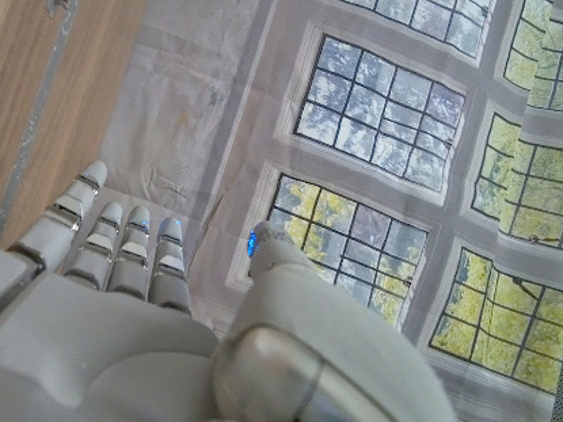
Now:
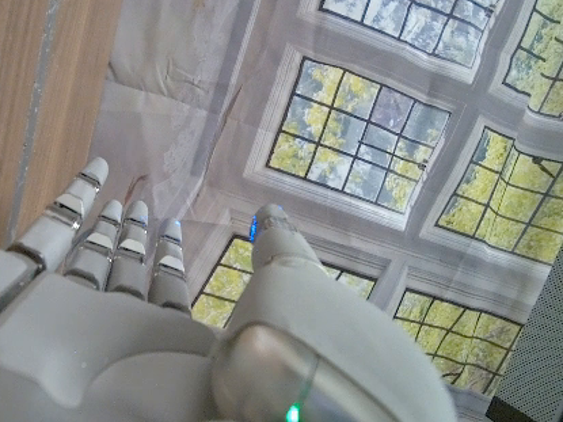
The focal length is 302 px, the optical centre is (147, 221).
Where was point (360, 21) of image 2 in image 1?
[331, 145]
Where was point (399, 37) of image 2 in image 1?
[370, 161]
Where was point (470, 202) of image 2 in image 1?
[460, 323]
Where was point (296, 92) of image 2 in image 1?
[275, 205]
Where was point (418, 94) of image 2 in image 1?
[394, 213]
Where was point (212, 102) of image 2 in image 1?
[194, 209]
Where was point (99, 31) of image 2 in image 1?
[84, 145]
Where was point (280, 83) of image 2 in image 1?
[259, 195]
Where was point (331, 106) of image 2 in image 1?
[310, 220]
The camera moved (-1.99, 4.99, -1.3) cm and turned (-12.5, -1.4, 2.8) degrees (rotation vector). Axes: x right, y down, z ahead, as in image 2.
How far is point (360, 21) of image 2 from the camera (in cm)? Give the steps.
Match in image 1: (331, 145)
Lens distortion: small, but non-square pixels can throw off triangulation
Depth ≈ 46.2 cm
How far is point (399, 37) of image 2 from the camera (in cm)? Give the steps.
Match in image 1: (370, 161)
Lens distortion: small, but non-square pixels can throw off triangulation
Depth ≈ 46.9 cm
